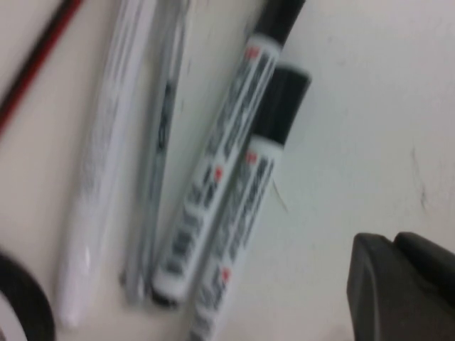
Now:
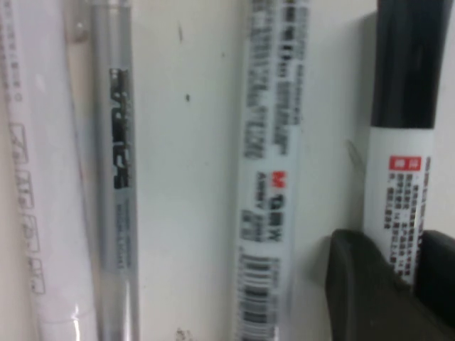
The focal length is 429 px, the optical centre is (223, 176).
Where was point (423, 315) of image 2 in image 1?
on the gripper
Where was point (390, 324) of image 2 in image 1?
on the gripper
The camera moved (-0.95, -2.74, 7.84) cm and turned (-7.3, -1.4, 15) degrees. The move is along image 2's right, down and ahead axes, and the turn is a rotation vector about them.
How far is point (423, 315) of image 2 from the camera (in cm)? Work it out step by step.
In image 1: it moves with the camera, so can't triangulate
Estimated depth ≈ 7.0 cm
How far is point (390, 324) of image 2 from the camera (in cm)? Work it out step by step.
In image 1: it moves with the camera, so can't triangulate
Estimated depth ≈ 6.5 cm
